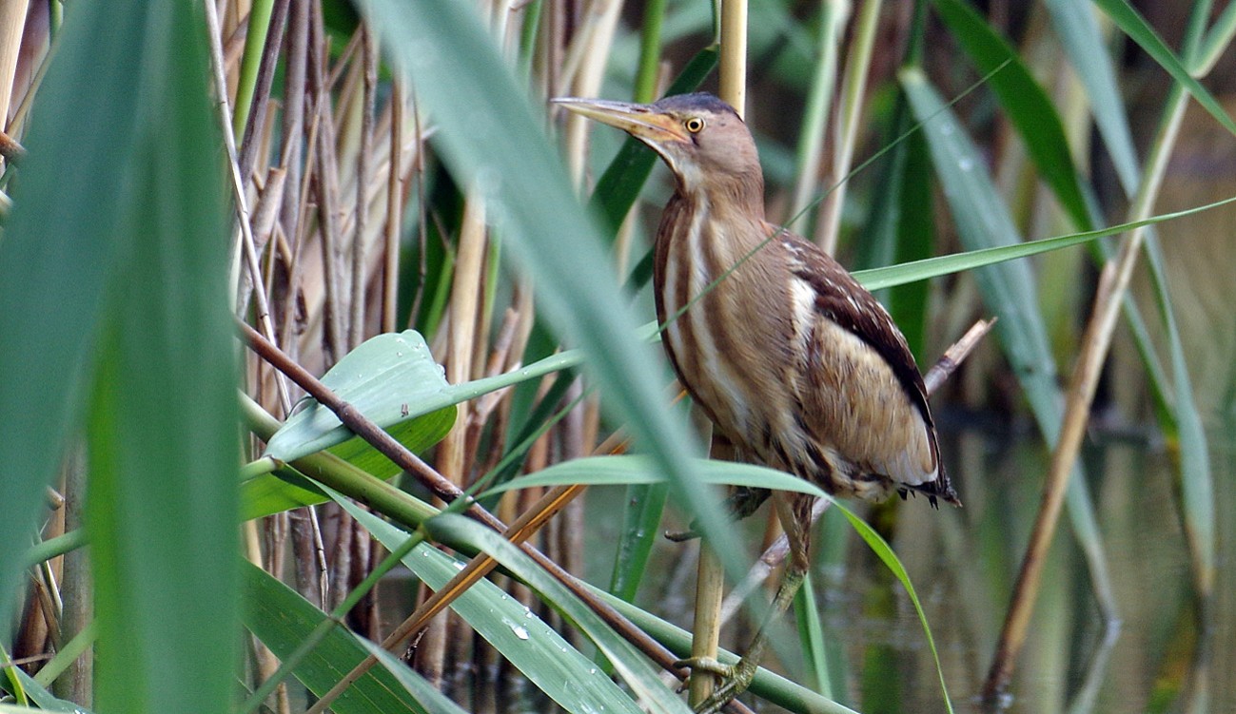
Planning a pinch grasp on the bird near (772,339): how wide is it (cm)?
Around 10 cm across.
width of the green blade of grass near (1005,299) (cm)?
Around 3 cm across.
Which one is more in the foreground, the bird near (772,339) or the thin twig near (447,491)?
That would be the thin twig.
